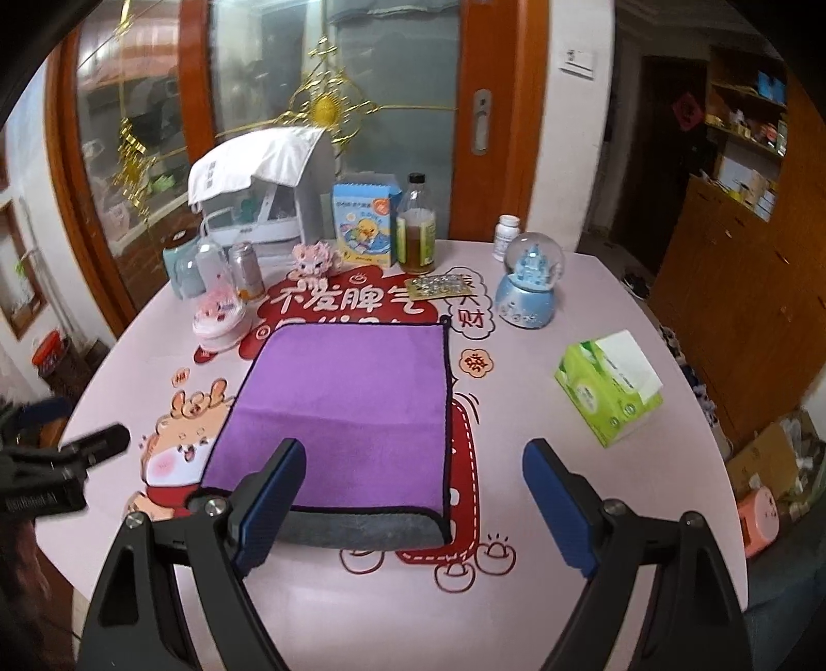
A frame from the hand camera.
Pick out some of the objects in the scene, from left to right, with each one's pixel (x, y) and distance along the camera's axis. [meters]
1. light blue cup: [180, 249]; 0.496 m
2. pink snow globe: [221, 319]; 0.443 m
3. gray metal can: [247, 274]; 0.509 m
4. white cloth: [280, 156]; 0.465 m
5. pink pig figurine: [313, 262]; 0.547 m
6. blue cardboard box: [365, 205]; 0.552 m
7. purple cloth: [367, 404]; 0.391 m
8. brown liquid bottle: [416, 221]; 0.537 m
9. white pill bottle: [507, 229]; 0.615 m
10. blue snow globe: [534, 262]; 0.452 m
11. green tissue pack: [609, 379]; 0.341 m

